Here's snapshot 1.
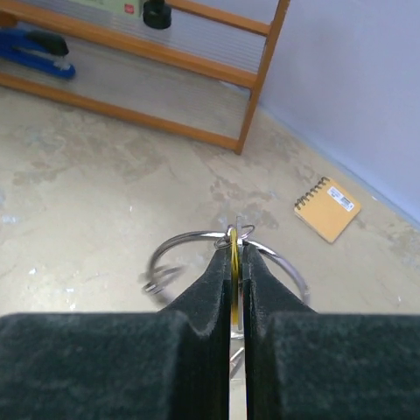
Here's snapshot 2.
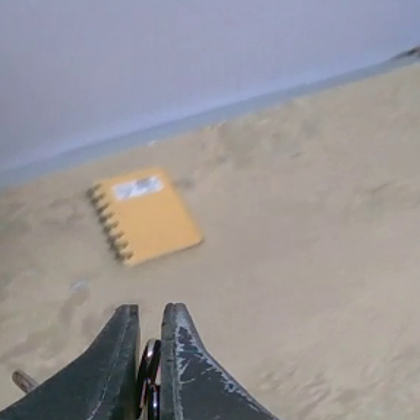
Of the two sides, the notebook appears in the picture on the left.
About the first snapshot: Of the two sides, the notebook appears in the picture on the right.
